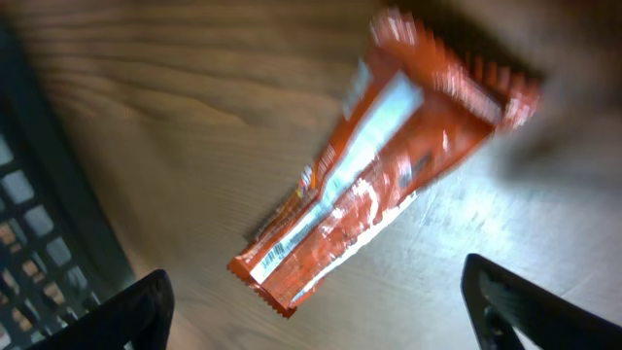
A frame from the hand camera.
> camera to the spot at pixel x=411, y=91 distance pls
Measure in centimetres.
9.5 centimetres.
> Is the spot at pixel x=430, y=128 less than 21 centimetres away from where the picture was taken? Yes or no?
Yes.
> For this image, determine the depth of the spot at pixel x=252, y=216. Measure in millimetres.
196 millimetres, roughly.
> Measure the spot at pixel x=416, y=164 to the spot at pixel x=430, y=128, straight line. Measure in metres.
My estimate is 0.012 metres.
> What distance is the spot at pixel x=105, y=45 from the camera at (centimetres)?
Close to 20.2 centimetres.
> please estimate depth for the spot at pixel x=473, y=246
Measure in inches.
About 4.9 inches.
